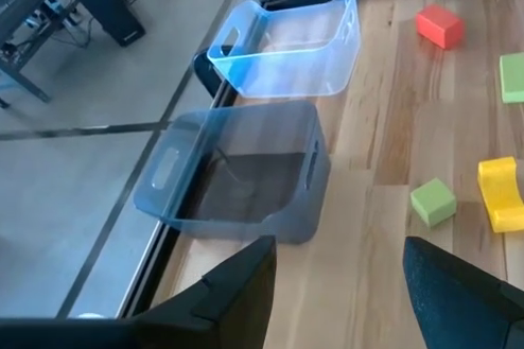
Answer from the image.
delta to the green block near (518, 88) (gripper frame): Right by 21 cm; up by 4 cm; forward by 29 cm
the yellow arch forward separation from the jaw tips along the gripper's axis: 17 cm
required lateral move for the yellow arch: Right
